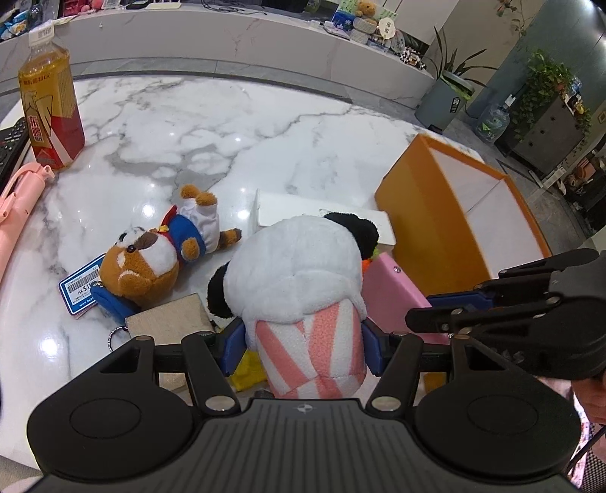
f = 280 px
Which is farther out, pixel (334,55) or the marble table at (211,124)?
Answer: pixel (334,55)
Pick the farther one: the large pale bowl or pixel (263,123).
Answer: not in frame
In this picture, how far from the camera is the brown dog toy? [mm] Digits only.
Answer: 181
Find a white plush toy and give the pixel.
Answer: (299,273)
